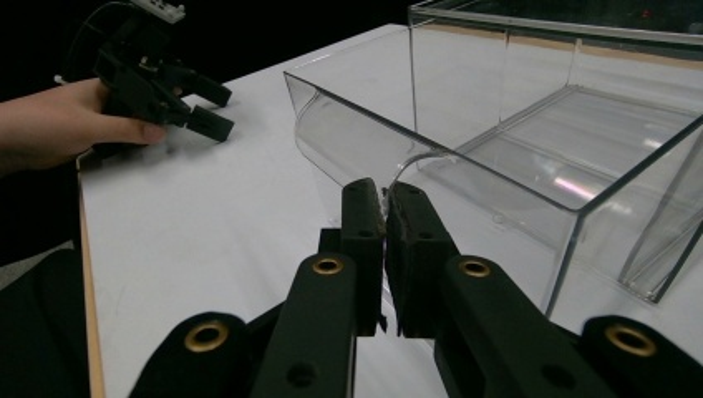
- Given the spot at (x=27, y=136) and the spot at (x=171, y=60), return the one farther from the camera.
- the spot at (x=171, y=60)
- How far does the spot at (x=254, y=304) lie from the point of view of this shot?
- approx. 20.2 cm
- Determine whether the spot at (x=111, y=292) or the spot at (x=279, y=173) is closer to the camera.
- the spot at (x=111, y=292)
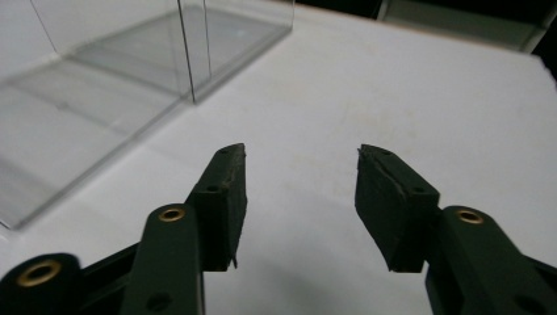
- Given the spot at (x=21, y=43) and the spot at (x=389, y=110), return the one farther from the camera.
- the spot at (x=21, y=43)
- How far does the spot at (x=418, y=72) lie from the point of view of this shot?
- approx. 28.9 cm
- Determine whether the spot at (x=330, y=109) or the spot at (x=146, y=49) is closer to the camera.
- the spot at (x=330, y=109)
